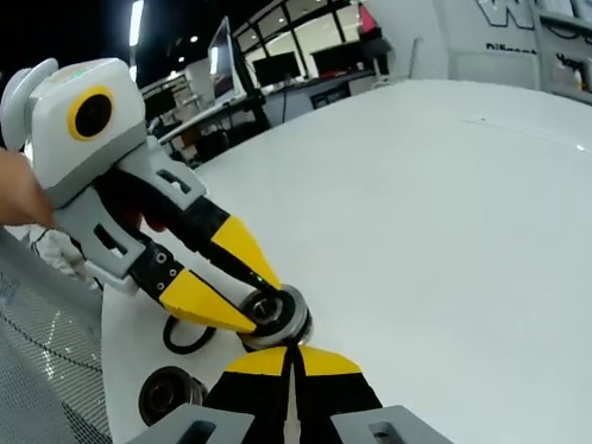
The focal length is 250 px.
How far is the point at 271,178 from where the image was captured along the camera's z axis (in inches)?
12.78

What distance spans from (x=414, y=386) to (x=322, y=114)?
23.51 inches

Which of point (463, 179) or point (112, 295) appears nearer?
point (463, 179)

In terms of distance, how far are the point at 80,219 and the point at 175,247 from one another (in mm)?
167

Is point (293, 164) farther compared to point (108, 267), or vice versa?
point (293, 164)

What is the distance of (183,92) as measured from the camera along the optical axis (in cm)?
333.2

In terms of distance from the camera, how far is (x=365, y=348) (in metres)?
0.111

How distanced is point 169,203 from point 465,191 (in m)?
0.225

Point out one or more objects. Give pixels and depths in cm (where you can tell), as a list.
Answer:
- loose ring (184, 336)
- held wheel (278, 316): 12.2 cm

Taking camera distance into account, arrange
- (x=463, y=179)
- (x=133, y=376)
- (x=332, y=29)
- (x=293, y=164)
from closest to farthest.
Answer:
(x=133, y=376), (x=463, y=179), (x=293, y=164), (x=332, y=29)

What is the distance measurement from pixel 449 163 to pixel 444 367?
21.3cm

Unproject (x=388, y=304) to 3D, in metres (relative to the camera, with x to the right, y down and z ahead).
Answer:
(0.051, 0.046, 0.128)

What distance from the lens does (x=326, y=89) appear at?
1769 millimetres

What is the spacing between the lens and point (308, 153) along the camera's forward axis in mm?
363

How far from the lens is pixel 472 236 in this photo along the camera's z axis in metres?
0.141

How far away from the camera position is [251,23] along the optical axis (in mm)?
2989

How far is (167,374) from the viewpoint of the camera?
106mm

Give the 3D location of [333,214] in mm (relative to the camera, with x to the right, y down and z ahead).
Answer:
(32, -7, 216)
